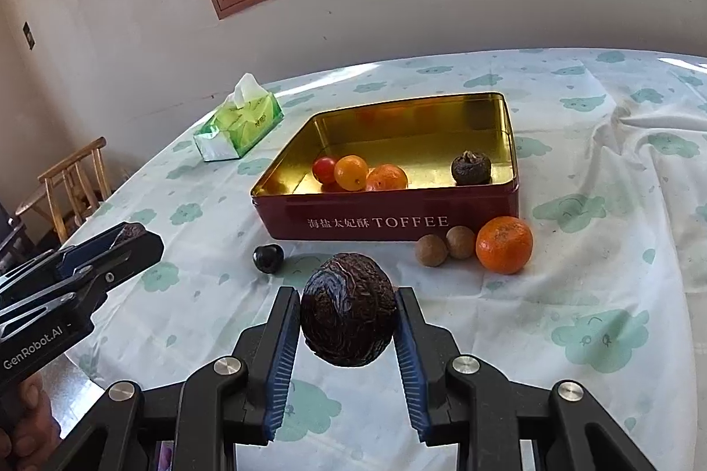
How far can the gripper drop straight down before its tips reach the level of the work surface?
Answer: 10.0 centimetres
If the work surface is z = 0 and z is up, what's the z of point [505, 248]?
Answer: 2.4 centimetres
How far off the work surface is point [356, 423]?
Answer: 0.0 centimetres
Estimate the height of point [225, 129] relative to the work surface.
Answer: 5.0 centimetres
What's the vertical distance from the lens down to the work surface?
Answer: 20.2 centimetres
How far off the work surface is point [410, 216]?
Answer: 2.5 centimetres
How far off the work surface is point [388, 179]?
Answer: 3.1 centimetres
